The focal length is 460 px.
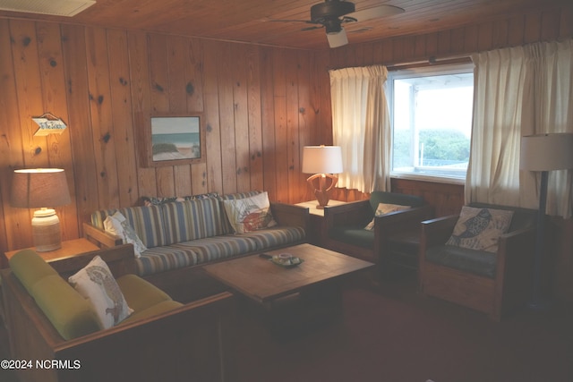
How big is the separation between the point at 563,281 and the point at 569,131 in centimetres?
114

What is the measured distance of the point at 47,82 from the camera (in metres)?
3.55

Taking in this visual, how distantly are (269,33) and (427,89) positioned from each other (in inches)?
64.4

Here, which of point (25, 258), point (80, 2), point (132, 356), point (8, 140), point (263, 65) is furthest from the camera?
point (263, 65)

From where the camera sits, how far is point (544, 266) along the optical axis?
3.56 meters

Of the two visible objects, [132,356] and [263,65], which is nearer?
[132,356]

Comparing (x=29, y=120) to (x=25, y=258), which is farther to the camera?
(x=29, y=120)

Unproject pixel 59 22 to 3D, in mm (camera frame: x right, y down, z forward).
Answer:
(-1742, -1292, 3537)

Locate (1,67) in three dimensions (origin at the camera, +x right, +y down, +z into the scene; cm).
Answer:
(-207, -89, 334)

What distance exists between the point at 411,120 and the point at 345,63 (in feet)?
3.15

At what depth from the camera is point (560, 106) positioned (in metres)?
3.42

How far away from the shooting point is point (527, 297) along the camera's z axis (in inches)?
135

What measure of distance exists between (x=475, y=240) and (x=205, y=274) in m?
2.16

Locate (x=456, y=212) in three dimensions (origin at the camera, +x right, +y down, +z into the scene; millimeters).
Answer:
(1540, 195, 4184)

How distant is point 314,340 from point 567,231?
6.86 feet

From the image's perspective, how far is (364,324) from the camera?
10.7 feet

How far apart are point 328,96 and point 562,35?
2409 millimetres

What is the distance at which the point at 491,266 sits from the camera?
324 centimetres

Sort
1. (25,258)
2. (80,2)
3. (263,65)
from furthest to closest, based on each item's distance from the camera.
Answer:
(263,65), (80,2), (25,258)

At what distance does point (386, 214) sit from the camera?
4.08 m

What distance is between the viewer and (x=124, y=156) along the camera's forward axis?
13.1 ft

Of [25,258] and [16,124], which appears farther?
[16,124]

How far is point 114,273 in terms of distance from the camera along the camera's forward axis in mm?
3098
